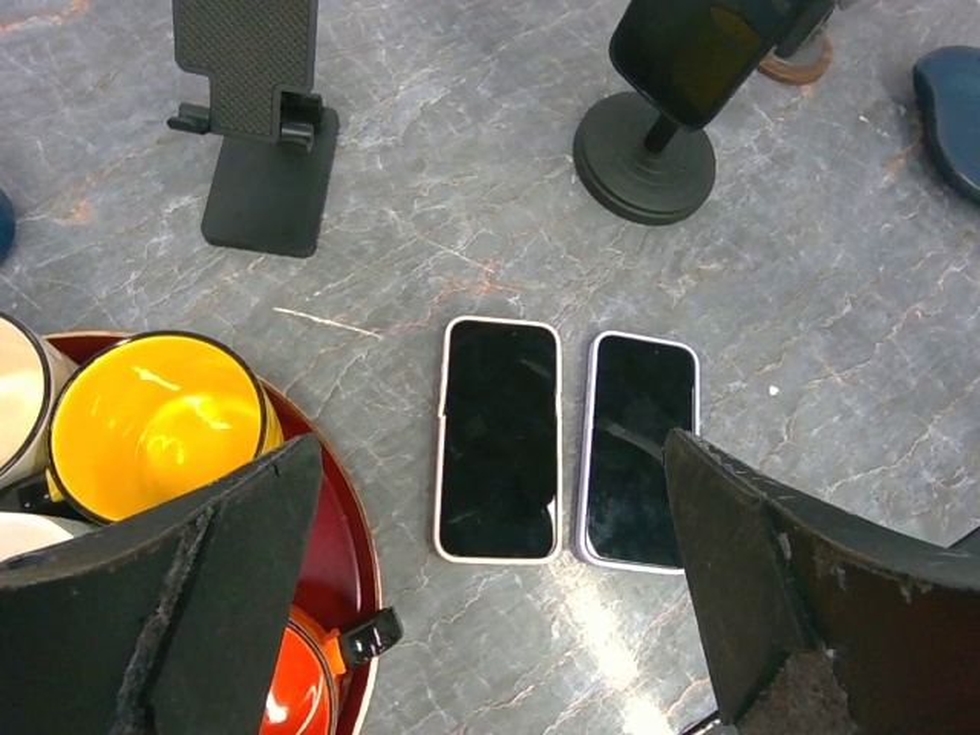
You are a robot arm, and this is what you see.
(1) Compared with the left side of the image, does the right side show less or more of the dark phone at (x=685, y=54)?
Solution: more
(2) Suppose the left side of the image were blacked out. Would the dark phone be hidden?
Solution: no
